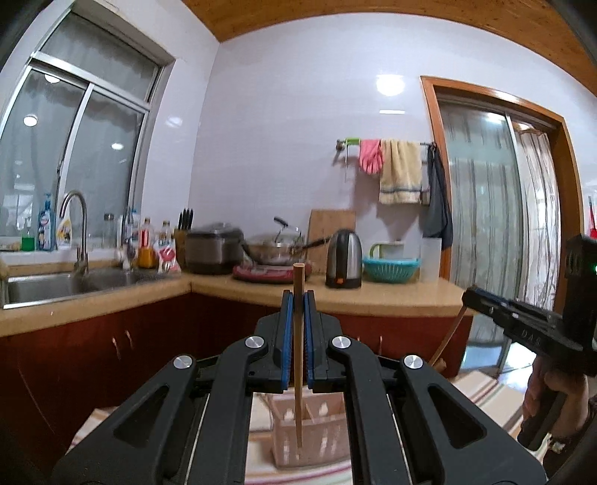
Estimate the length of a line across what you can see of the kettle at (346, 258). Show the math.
Actual size ≈ 13.9 cm
Edge pixels: (327, 257), (362, 259)
Size in the image = √((362 − 327)² + (259 − 257)²) = 35 px
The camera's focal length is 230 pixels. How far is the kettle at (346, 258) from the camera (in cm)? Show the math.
Distance from the camera = focal length × actual size / size in the image = 230 × 13.9 / 35 = 91.3 cm
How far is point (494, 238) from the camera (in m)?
1.153
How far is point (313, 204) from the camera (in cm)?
132.0
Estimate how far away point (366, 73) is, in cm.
121.4
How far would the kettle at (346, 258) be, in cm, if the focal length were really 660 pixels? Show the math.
Distance from the camera = focal length × actual size / size in the image = 660 × 13.9 / 35 = 262.1 cm
